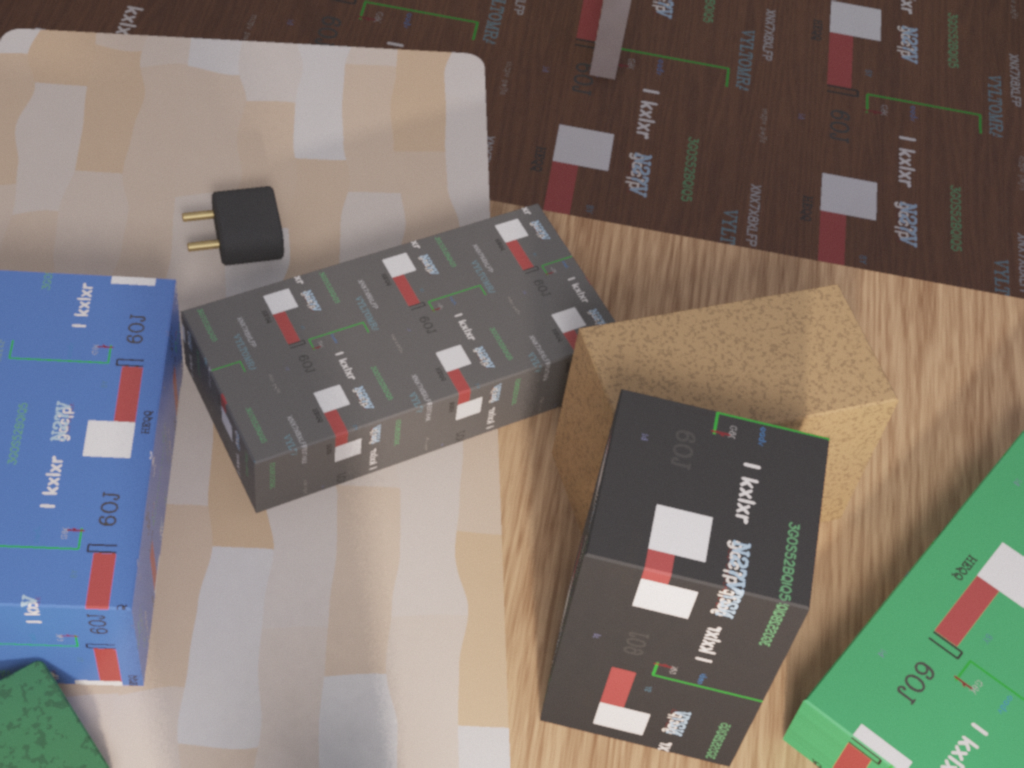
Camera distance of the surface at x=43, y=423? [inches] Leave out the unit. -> 25.7
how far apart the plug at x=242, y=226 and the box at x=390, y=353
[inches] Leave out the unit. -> 4.4
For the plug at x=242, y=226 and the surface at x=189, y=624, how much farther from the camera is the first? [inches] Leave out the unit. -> 4.0
